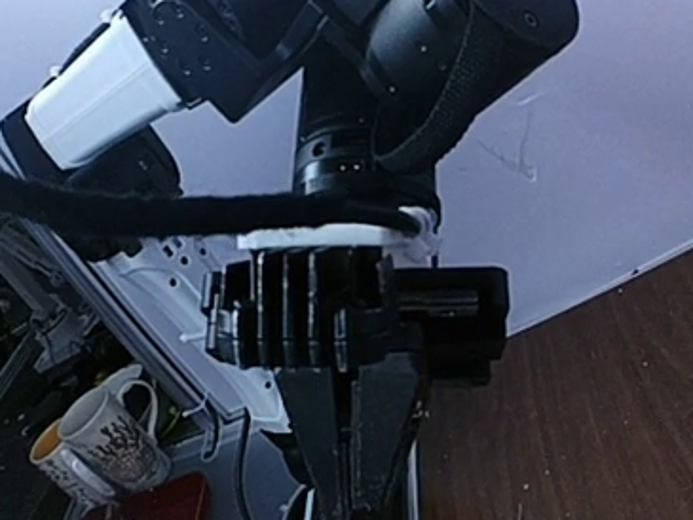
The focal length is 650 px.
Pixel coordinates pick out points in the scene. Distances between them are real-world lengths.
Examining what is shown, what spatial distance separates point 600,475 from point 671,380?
108mm

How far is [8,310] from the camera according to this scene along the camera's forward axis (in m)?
3.73

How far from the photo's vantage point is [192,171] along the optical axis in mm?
678

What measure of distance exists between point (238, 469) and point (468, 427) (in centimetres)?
29.8

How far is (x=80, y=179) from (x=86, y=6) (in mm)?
273

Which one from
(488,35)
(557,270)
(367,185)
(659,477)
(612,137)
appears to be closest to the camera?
(488,35)

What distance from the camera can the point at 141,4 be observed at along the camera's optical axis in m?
0.24

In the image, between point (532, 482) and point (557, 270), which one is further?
point (557, 270)

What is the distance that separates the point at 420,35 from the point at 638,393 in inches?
17.57

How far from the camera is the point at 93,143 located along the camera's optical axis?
1.182 ft

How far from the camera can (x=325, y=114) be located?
0.24 metres

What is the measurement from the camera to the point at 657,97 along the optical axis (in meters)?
0.59

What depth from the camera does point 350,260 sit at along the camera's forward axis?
128mm

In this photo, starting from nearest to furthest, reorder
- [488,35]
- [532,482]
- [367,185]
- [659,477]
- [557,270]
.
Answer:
1. [488,35]
2. [367,185]
3. [659,477]
4. [532,482]
5. [557,270]

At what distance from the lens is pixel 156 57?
0.853 feet

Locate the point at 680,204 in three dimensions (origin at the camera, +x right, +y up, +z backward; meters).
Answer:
(0.368, 0.058, -0.643)

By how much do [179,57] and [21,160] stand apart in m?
0.21

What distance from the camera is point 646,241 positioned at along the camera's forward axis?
2.194 ft

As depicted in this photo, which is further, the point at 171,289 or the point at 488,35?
the point at 171,289

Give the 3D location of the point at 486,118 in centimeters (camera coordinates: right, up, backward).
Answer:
(14.0, 14.0, -62.1)

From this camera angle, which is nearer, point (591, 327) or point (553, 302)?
point (591, 327)

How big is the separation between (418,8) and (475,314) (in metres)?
0.10

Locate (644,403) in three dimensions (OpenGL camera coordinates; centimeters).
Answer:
(25.6, -12.8, -50.9)
